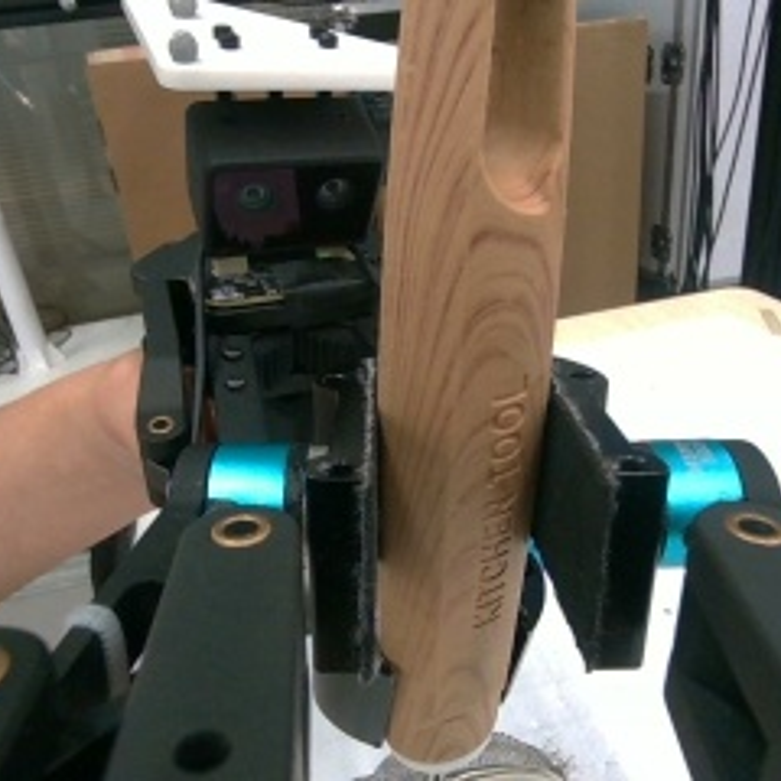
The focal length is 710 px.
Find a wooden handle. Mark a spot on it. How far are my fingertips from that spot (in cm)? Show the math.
Where the fingertips would meet: at (436, 430), depth ≈ 11.2 cm
Wooden handle: at (483, 82), depth ≈ 7.5 cm
Forward = object depth − fingertip depth = 7.5 − 11.2 = -3.7 cm
Right of the fingertips ≈ 0.2 cm
Down from the fingertips ≈ -3.9 cm
Straight-line distance = √(forward² + right² + down²) = √((-3.7)² + 0.2² + (-3.9)²) = 5.4 cm
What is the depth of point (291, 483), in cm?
8.1
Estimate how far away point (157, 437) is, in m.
0.140
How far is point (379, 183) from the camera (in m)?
0.181
